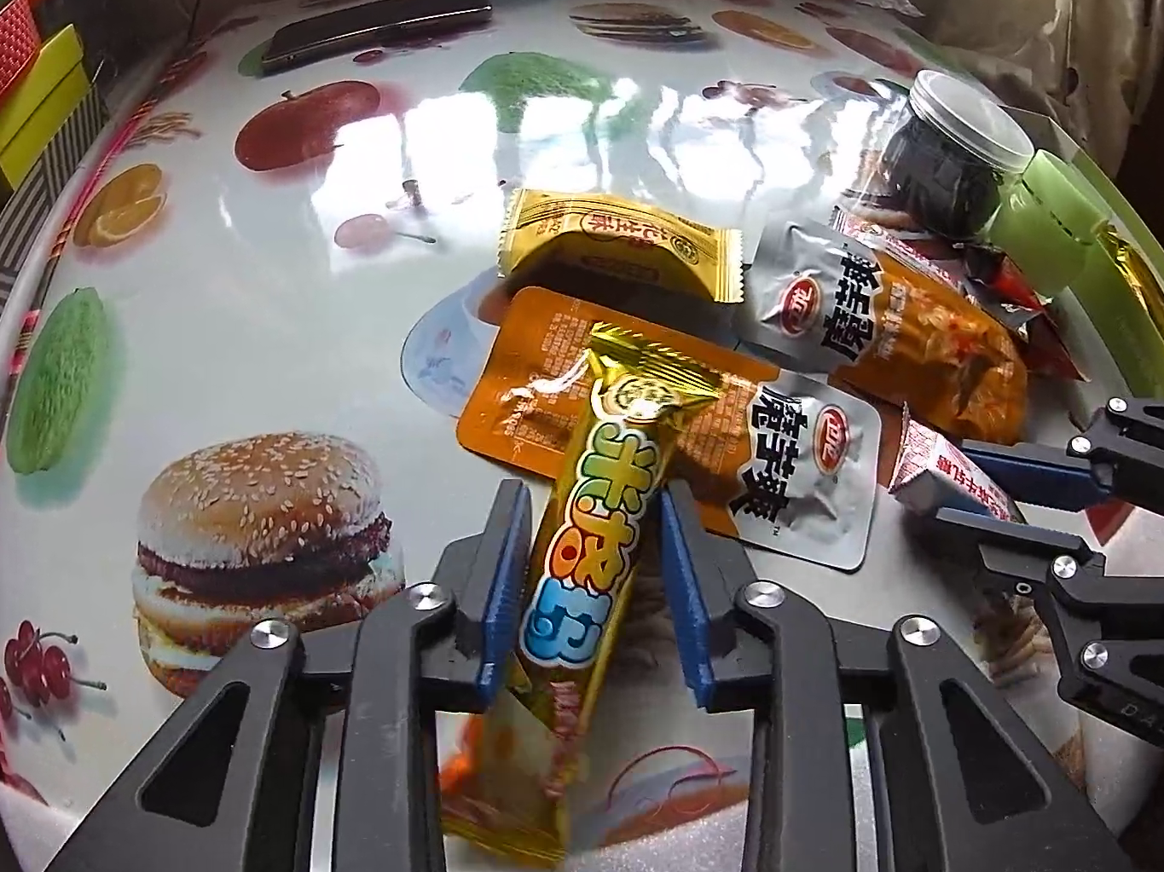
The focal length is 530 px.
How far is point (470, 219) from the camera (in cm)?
18.7
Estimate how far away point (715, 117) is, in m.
0.240
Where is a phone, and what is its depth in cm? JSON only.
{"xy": [447, 8], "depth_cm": 29.0}
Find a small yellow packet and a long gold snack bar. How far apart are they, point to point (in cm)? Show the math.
Small yellow packet: at (627, 239), depth: about 15.8 cm
Long gold snack bar: at (513, 766), depth: about 8.6 cm
Gap across the image: about 12.6 cm
Depth gap = 15.8 - 8.6 = 7.2 cm
Straight-line distance = sqrt(gap across the image^2 + depth gap^2) = sqrt(12.6^2 + 7.2^2) = 14.5 cm
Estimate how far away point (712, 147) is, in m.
0.224
